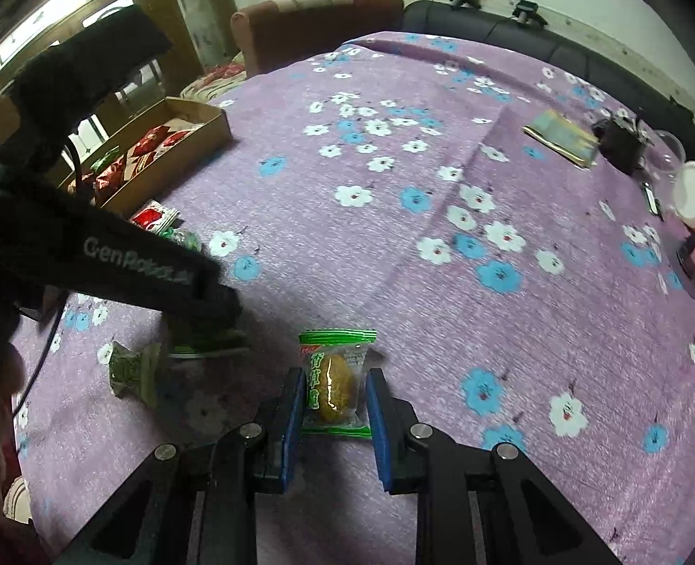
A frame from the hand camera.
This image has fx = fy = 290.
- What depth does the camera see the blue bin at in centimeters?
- Not in frame
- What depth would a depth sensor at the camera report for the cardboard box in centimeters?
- 22.1 cm
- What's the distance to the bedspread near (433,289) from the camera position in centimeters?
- 15.0 cm
